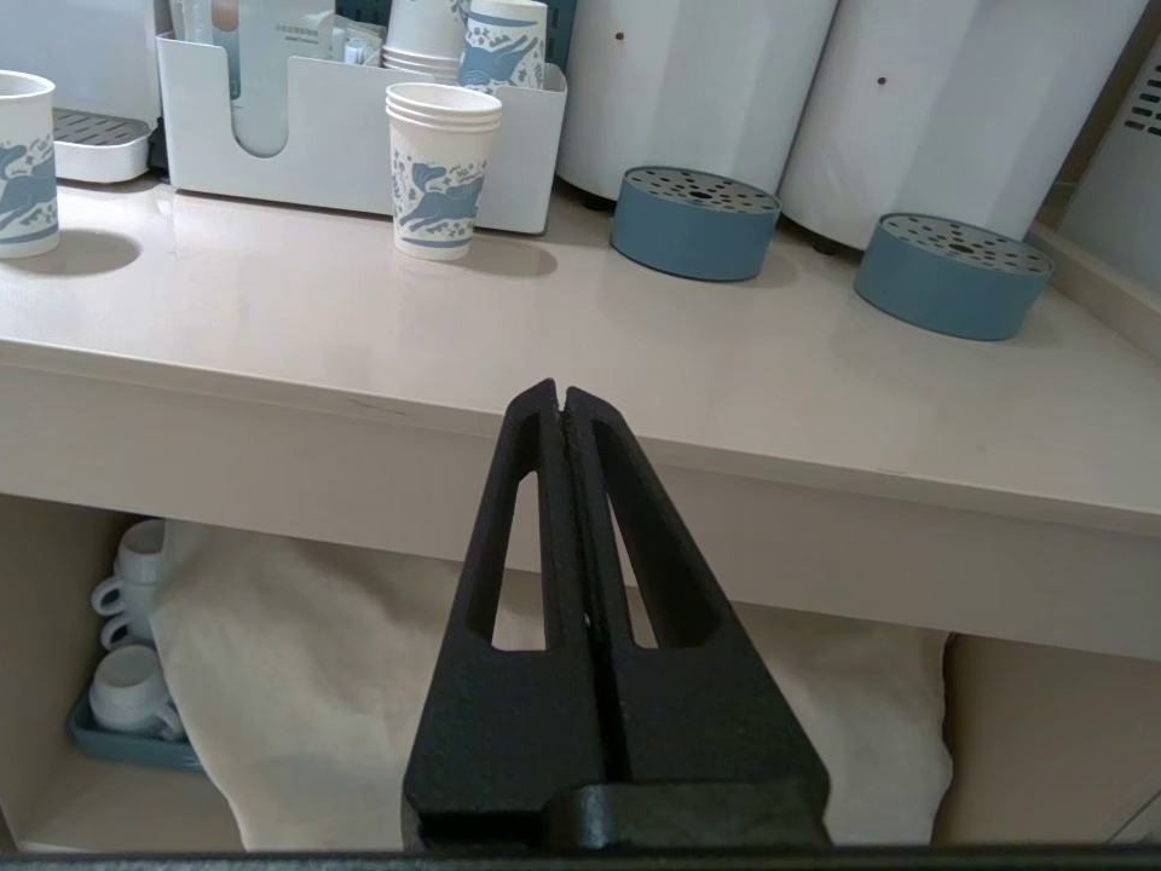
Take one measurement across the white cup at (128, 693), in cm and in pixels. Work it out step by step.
Actual span ≈ 7.9 cm
Edges: (113, 651), (143, 734)
Span in the image = sqrt((143 - 113)^2 + (734 - 651)^2) = 88 px
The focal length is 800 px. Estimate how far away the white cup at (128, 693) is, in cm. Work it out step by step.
Distance from the camera = focal length * actual span / span in the image = 800 * 7.9 / 88 = 71.8 cm
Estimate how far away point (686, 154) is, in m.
0.63
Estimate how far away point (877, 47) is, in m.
0.58
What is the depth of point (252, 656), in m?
0.67
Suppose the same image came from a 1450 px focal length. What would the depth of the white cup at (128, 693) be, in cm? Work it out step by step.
Distance from the camera = focal length * actual span / span in the image = 1450 * 7.9 / 88 = 130.2 cm
